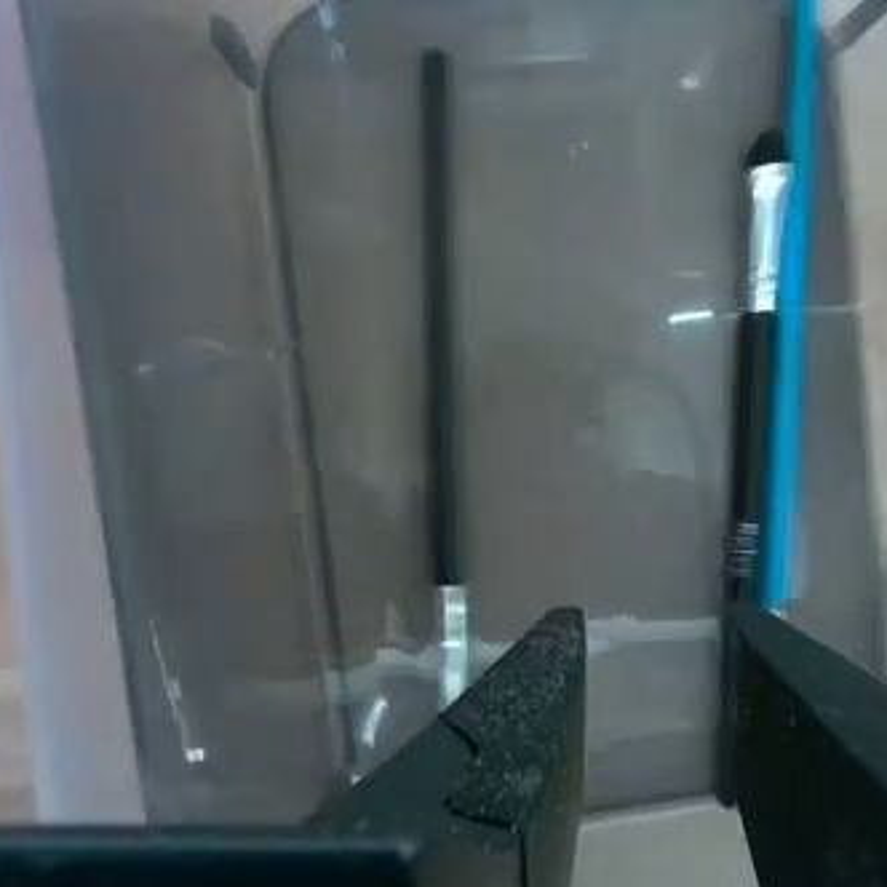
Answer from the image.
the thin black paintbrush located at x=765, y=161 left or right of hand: Right.
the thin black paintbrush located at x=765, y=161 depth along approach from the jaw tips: 9.7 cm.
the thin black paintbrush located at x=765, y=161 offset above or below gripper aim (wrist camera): 5.8 cm up.
